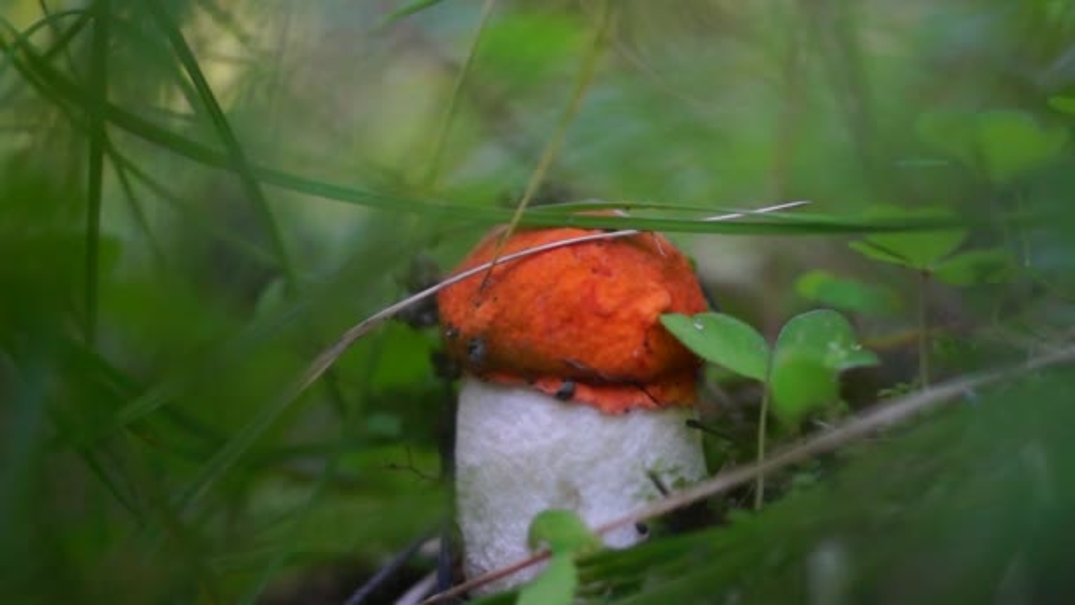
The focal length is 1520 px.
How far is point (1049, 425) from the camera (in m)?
0.17
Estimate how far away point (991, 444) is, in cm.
17.8
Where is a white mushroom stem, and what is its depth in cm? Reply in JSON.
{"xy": [557, 467], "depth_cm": 22.5}
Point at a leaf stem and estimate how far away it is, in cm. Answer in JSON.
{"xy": [762, 444], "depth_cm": 21.6}
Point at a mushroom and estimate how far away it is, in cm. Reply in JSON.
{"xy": [568, 388], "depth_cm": 22.3}
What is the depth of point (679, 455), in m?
0.23
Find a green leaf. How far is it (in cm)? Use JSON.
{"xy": [996, 138], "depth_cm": 21.7}
